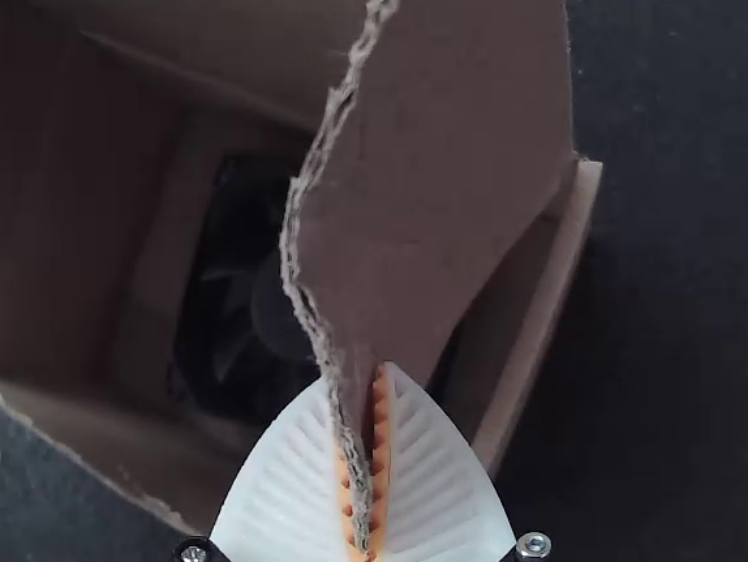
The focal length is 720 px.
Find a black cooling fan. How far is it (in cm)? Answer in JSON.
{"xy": [232, 316], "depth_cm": 25.4}
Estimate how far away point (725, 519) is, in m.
0.213
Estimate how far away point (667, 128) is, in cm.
24.1
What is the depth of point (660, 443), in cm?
22.6
